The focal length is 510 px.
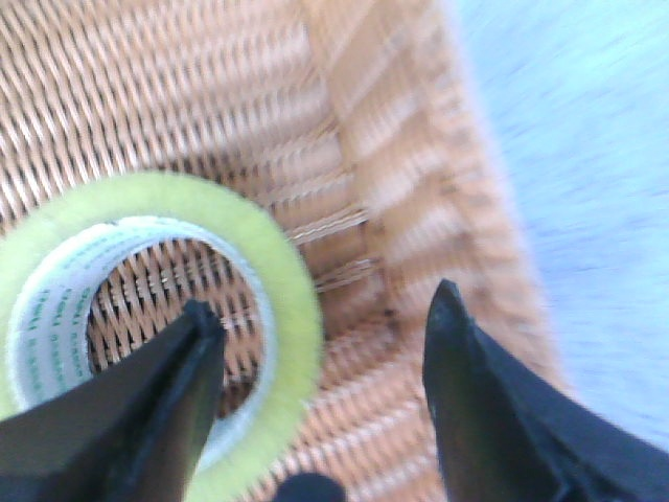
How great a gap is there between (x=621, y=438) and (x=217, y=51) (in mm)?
211

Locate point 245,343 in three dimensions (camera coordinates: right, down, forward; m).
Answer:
(-0.038, 0.049, 0.219)

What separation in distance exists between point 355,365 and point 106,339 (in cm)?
10.4

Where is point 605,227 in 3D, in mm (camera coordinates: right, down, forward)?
(128, 0, 245)

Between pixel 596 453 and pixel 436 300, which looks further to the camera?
pixel 436 300

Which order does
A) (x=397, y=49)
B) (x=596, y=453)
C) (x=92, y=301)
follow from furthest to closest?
(x=92, y=301) → (x=397, y=49) → (x=596, y=453)

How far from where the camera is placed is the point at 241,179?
0.737 feet

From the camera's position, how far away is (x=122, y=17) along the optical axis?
0.228m

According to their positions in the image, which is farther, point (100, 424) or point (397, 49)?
point (397, 49)

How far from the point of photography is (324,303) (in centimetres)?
22.0

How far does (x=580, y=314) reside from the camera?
23.9cm

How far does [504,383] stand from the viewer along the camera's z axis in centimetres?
8.3

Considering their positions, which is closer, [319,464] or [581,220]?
[319,464]

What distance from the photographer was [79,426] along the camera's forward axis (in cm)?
6.7

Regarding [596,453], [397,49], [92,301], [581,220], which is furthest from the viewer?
[581,220]

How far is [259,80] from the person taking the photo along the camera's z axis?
22.7 centimetres

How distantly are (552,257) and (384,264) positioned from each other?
0.089m

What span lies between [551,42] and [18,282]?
0.251 metres

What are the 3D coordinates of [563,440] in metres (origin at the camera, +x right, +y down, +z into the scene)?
(0.031, 0.029, 0.069)

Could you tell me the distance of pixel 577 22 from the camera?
0.840 feet

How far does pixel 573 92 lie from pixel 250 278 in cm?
18.5

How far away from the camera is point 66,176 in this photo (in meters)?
0.220

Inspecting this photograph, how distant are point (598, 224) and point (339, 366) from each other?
140 millimetres
